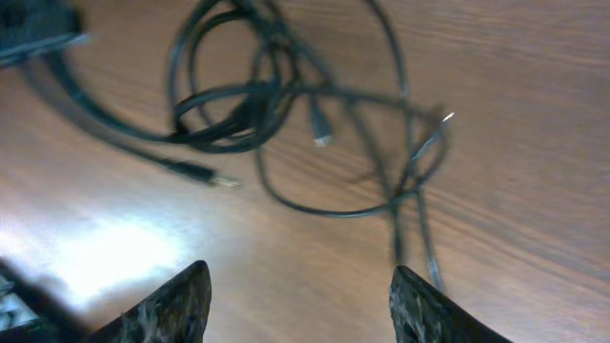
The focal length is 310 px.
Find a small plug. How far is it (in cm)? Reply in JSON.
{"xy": [320, 124], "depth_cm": 34.4}
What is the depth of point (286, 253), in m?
0.337
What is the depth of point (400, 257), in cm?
29.5
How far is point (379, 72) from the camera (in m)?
0.328
